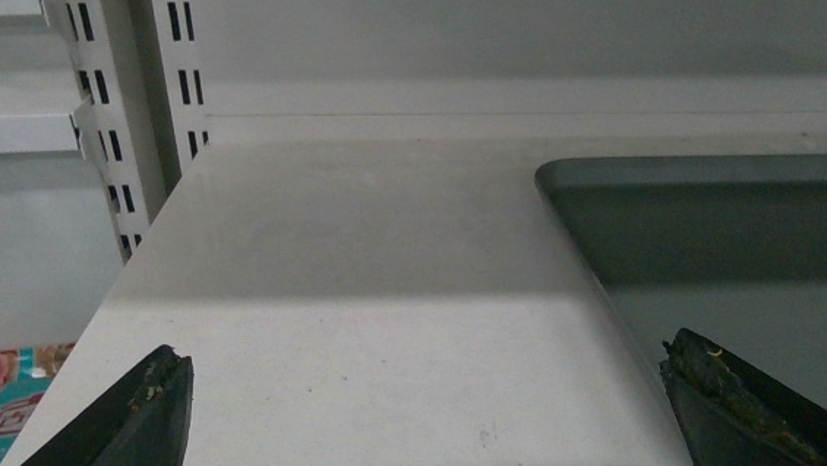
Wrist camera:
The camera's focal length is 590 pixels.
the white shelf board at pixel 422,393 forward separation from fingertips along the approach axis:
9.9 cm
